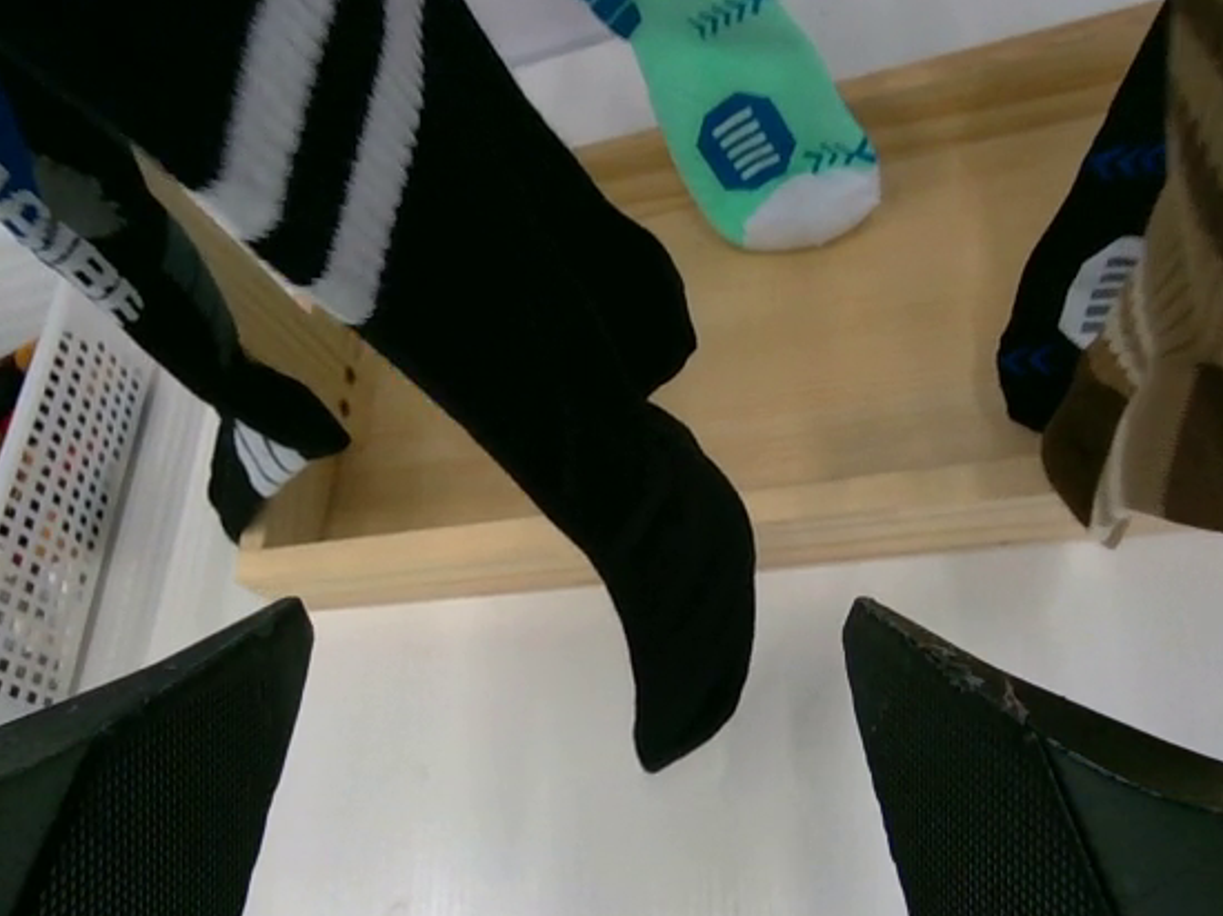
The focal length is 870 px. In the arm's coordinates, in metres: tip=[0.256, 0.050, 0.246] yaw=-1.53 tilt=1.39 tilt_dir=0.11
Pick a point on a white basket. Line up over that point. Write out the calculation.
White basket: at (5, 652)
Spot straight below the gripper: (783, 823)
Offset right in the picture ≈ -0.375 m
Offset up in the picture ≈ 0.091 m
Picture right, in the arm's axes = (cos(yaw), sin(yaw)) = (cos(-1.53), sin(-1.53)) = (0.041, -0.999)
Picture up, in the arm's axes = (-sin(yaw), cos(yaw)) = (0.999, 0.041)
Move = offset right · picture right + offset up · picture up = -0.375 · (0.041, -0.999) + 0.091 · (0.999, 0.041) = (0.076, 0.378) m
New position = tip + move = (0.256, 0.050) + (0.076, 0.378) = (0.332, 0.428) m
Length of the move = √(0.076² + 0.378²) = 0.386 m
Lined up before the move (within 0.02 m)? 0.386 ≥ 0.02, so no
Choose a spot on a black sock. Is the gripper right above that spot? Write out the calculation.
Black sock: at (1081, 259)
Spot straight below the gripper: (783, 823)
Offset right in the picture ≈ 0.142 m
Offset up in the picture ≈ 0.180 m
Picture right, in the arm's axes = (cos(yaw), sin(yaw)) = (cos(-1.53), sin(-1.53)) = (0.041, -0.999)
Picture up, in the arm's axes = (-sin(yaw), cos(yaw)) = (0.999, 0.041)
Move = offset right · picture right + offset up · picture up = 0.142 · (0.041, -0.999) + 0.180 · (0.999, 0.041) = (0.186, -0.134) m
New position = tip + move = (0.256, 0.050) + (0.186, -0.134) = (0.442, -0.084) m
Length of the move = √(0.186² + (-0.134)²) = 0.229 m
Lined up (within 0.02 m)? 0.229 ≥ 0.02, so no
